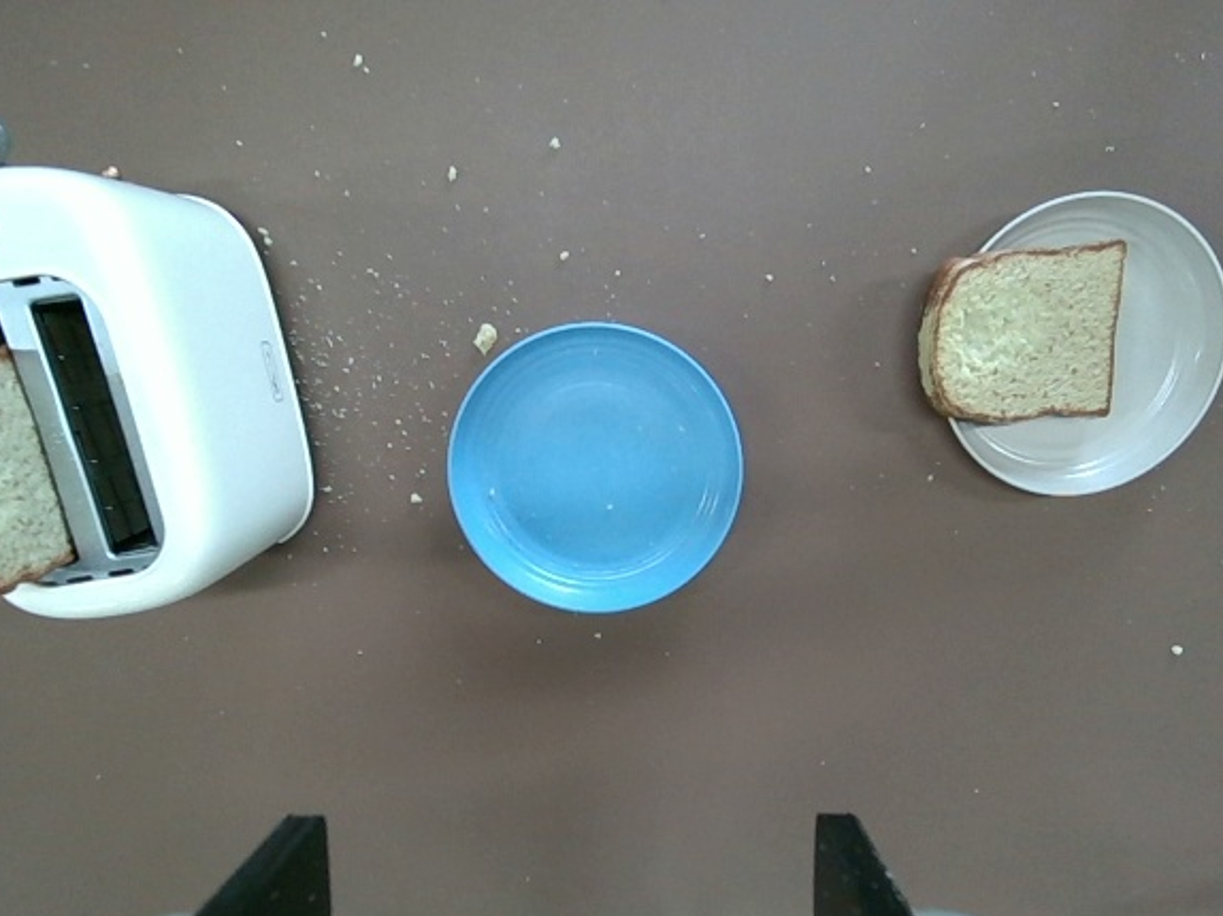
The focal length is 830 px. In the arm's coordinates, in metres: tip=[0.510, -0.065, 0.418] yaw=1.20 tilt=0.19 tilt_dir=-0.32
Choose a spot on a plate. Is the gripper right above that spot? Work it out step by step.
Plate: pixel (593, 442)
Where the gripper would land: (605, 445)
Offset right in the picture ≈ -0.009 m
Offset up in the picture ≈ 0.003 m
Picture right, in the arm's axes = (cos(yaw), sin(yaw)) = (cos(1.20), sin(1.20)) = (0.362, 0.932)
Picture up, in the arm's axes = (-sin(yaw), cos(yaw)) = (-0.932, 0.362)
Move = offset right · picture right + offset up · picture up = -0.009 · (0.362, 0.932) + 0.003 · (-0.932, 0.362) = (-0.006, -0.007) m
Goal = tip + move = (0.510, -0.065) + (-0.006, -0.007) = (0.504, -0.072) m
Length of the move = √((-0.006)² + (-0.007)²) = 0.009 m
Lined up (within 0.02 m)? 0.009 < 0.02, so yes
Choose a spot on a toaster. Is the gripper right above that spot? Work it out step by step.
Toaster: pixel (124, 292)
Where the gripper would land: (605, 445)
Offset right in the picture ≈ -0.225 m
Offset up in the picture ≈ 0.108 m
Picture right, in the arm's axes = (cos(yaw), sin(yaw)) = (cos(1.20), sin(1.20)) = (0.362, 0.932)
Picture up, in the arm's axes = (-sin(yaw), cos(yaw)) = (-0.932, 0.362)
Move = offset right · picture right + offset up · picture up = -0.225 · (0.362, 0.932) + 0.108 · (-0.932, 0.362) = (-0.182, -0.171) m
Goal = tip + move = (0.510, -0.065) + (-0.182, -0.171) = (0.328, -0.236) m
Length of the move = √((-0.182)² + (-0.171)²) = 0.250 m
Lined up (within 0.02 m)? 0.250 ≥ 0.02, so no
